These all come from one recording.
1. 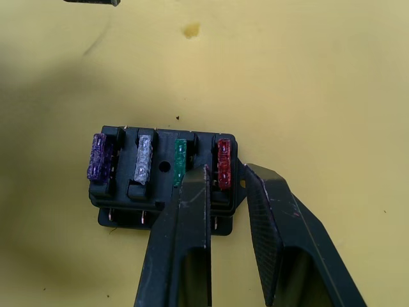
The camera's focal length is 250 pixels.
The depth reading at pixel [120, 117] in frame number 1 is 14 cm.
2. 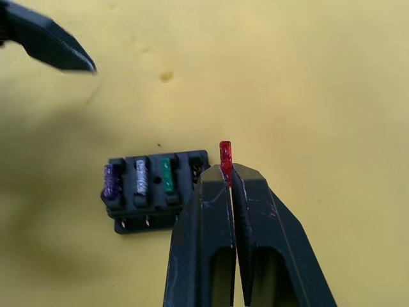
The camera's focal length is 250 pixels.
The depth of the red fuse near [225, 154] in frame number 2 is 10 cm.
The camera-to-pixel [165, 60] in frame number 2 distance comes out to 22 cm.
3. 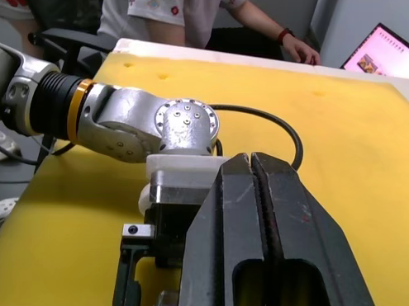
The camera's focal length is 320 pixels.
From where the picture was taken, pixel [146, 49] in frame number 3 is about 62 cm away.
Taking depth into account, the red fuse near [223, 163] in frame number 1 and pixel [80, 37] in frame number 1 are 13 cm apart.
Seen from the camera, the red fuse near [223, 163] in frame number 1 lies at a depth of 11 cm.
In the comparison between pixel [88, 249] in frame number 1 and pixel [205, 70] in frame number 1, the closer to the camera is pixel [88, 249] in frame number 1.
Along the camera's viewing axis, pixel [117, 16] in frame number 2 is 24 cm out.
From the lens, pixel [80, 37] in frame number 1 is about 16 cm away.
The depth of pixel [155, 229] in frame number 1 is 7 cm.
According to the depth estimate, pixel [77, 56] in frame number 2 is 14 cm from the camera.
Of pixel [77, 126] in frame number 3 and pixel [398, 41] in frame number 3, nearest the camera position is pixel [77, 126] in frame number 3.
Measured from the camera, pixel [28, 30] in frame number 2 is 14 cm away.
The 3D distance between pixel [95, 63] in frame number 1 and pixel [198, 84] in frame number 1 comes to 6 cm.
